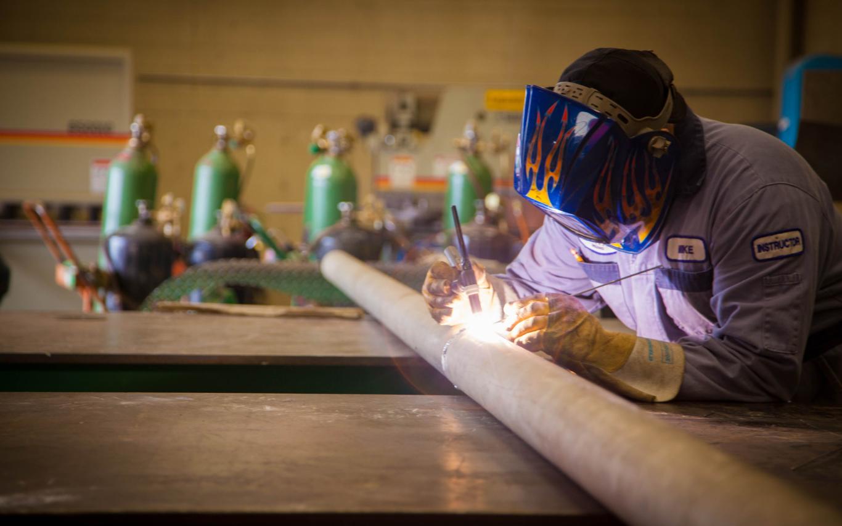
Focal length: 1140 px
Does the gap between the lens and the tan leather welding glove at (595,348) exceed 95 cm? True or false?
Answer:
true
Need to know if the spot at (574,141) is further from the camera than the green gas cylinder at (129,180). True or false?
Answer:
false
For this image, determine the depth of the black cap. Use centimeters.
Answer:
177 cm
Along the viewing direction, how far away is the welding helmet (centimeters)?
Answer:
177 cm
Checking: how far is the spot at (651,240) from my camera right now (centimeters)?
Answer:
188 cm
